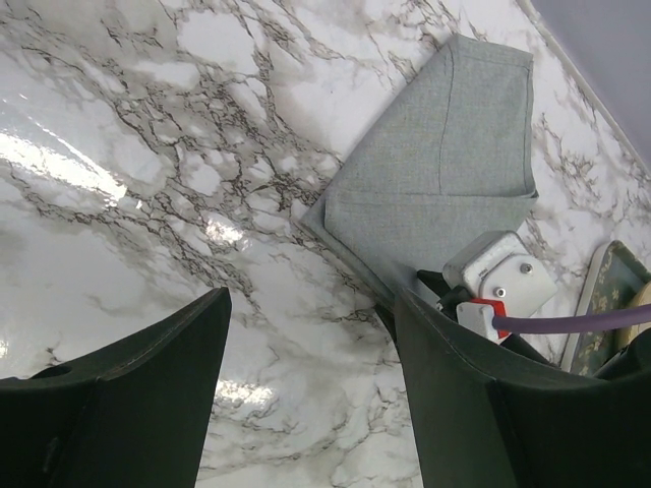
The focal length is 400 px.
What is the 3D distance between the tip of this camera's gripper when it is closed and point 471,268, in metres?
0.099

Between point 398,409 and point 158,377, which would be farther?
point 398,409

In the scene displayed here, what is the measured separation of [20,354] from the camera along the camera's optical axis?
9.29 inches

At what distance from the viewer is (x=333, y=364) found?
35.9cm

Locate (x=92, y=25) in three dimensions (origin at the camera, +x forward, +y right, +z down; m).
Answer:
(0.240, -0.144, -0.136)

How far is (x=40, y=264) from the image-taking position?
23.7cm

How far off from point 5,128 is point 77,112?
0.124ft

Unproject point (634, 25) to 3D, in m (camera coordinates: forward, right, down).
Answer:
(0.463, 0.358, -0.261)

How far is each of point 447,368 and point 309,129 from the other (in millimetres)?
272

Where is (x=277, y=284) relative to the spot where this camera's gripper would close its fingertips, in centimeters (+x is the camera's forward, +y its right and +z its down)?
(17.3, -3.5, 1.0)

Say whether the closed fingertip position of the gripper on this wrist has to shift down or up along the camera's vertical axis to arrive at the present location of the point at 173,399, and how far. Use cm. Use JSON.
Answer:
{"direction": "down", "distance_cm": 1.8}

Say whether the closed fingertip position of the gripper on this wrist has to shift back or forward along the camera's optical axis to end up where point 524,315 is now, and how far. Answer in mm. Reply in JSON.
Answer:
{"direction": "forward", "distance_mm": 58}

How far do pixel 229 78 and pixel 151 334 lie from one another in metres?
0.239

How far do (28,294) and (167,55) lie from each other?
17.4 cm

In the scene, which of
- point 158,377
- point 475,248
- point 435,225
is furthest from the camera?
point 435,225

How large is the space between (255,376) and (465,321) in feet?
0.602

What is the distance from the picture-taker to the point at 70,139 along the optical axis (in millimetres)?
240

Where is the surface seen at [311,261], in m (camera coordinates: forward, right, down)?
(0.338, -0.014, 0.011)

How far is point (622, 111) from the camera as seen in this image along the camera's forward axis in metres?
0.592

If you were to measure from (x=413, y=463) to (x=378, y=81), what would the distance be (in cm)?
39.2

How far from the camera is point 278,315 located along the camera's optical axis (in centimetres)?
32.5

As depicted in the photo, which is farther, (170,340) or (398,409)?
(398,409)

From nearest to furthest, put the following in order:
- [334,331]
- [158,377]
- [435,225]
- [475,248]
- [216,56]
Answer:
[158,377] → [475,248] → [216,56] → [334,331] → [435,225]

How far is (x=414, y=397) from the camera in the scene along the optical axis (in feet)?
0.393

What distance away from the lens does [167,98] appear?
10.48 inches

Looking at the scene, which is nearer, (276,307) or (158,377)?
(158,377)

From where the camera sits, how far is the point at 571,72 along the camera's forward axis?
52.8 cm
